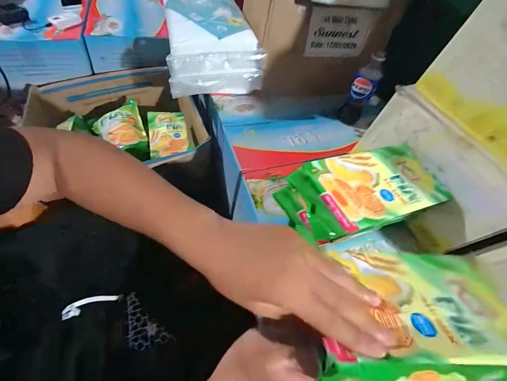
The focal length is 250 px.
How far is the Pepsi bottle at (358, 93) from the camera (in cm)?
61.4
